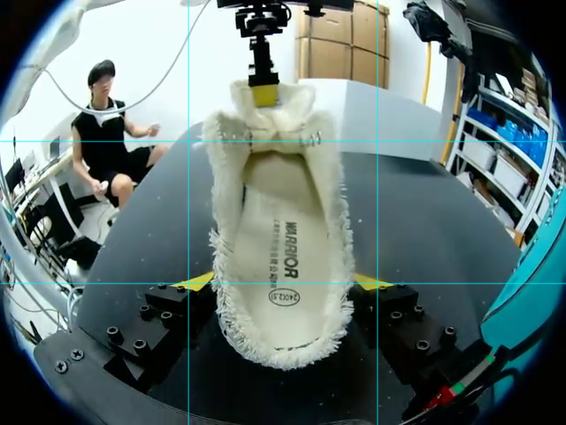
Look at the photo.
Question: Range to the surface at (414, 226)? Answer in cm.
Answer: 17.9

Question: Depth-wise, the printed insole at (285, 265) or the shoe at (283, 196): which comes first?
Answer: printed insole

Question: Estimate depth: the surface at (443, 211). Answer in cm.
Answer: 20.6

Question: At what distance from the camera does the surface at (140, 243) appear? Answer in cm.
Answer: 14.6

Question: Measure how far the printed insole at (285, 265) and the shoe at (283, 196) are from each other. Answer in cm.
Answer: 6.1

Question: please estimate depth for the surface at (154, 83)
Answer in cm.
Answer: 100.4

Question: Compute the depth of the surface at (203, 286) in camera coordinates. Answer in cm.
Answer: 8.3

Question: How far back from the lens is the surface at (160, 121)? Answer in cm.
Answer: 123.3

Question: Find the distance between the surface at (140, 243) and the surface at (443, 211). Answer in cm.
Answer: 39.1

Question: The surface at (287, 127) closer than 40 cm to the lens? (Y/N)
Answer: Y

